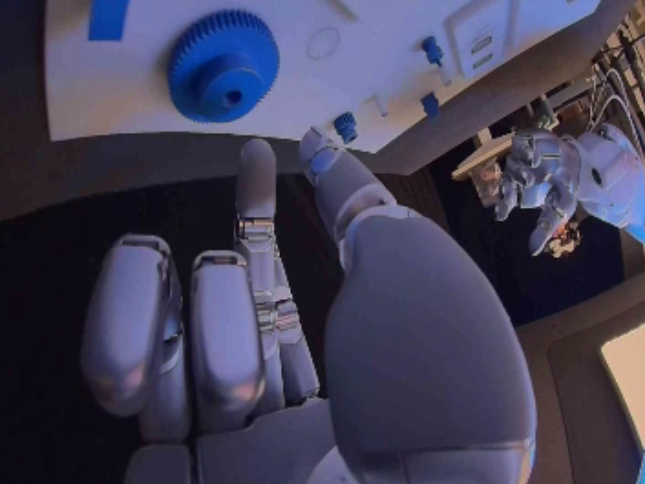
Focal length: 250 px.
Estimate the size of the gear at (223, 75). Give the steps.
Real size ≈ 4.9 cm
Endpoints: (223, 11), (223, 123)
Size in pixels = 123 - 11 = 112 px
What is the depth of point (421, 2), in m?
0.122
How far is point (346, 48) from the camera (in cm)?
14.6
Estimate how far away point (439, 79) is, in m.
0.231
